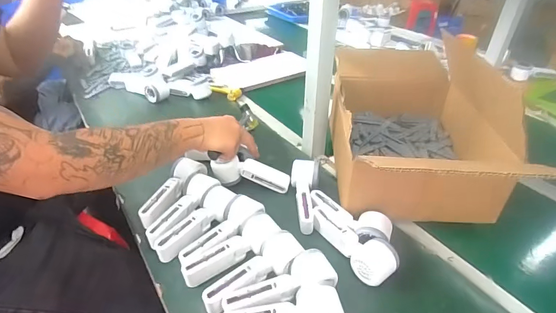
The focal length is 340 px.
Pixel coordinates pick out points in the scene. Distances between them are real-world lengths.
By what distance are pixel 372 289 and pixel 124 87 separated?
0.967 meters

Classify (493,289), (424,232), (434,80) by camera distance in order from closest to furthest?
1. (493,289)
2. (424,232)
3. (434,80)

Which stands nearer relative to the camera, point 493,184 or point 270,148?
point 493,184

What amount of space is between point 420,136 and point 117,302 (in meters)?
0.769

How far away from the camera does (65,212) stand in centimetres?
75.4

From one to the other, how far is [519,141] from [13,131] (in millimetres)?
718

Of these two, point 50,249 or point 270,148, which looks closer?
point 50,249

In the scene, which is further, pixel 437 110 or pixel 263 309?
pixel 437 110

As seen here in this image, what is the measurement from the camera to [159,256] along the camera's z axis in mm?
550

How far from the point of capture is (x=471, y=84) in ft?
2.303

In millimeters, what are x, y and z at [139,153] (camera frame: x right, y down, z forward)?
(-213, -5, 529)

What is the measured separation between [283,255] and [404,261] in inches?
7.83

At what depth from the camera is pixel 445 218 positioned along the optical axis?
623 mm

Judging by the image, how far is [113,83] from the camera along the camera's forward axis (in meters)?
1.131

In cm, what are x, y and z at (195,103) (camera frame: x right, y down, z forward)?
(-25.5, -16.2, 106.9)

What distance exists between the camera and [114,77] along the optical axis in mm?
1142

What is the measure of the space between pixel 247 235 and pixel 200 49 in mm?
916

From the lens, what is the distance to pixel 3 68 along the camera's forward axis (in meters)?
0.778

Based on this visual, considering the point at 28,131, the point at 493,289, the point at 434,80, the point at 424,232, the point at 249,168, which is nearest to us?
the point at 28,131

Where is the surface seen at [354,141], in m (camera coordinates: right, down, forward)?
(0.168, -0.033, 0.751)

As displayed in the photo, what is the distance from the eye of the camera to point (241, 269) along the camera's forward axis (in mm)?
509

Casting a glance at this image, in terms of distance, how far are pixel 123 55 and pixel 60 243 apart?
0.897 meters

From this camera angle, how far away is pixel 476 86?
2.217 feet
